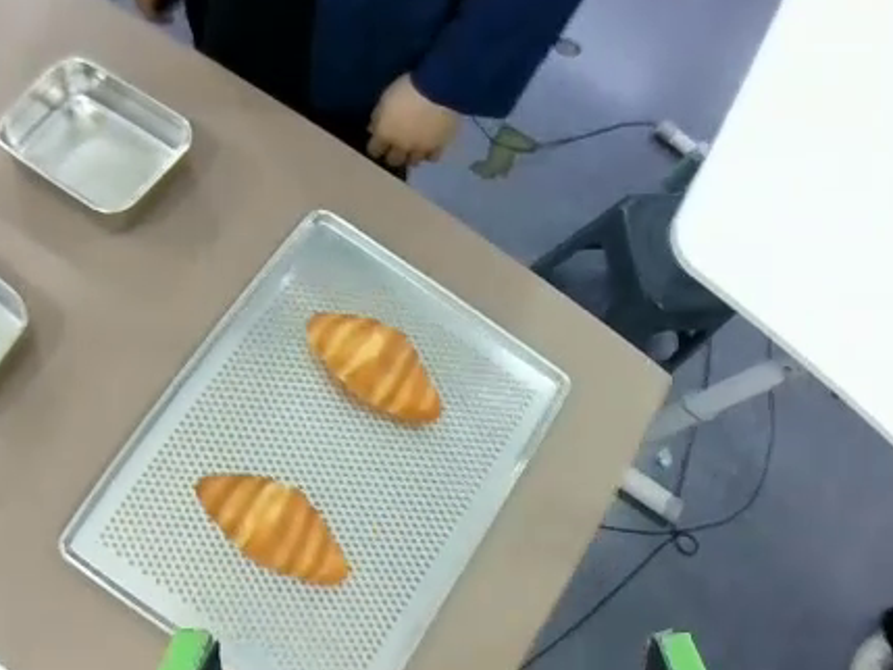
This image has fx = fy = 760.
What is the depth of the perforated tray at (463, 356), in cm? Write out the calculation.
Actual span ≈ 31.1 cm
Edge pixels: (180, 373), (464, 570)
Span in pixels = √((464 − 180)² + (570 − 373)²) = 346 px
Depth = focal length × actual span ÷ span in pixels = 760 × 31.1 ÷ 346 = 68.3 cm
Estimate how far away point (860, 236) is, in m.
0.933
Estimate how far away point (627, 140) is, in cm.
197.4
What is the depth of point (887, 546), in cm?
188.1
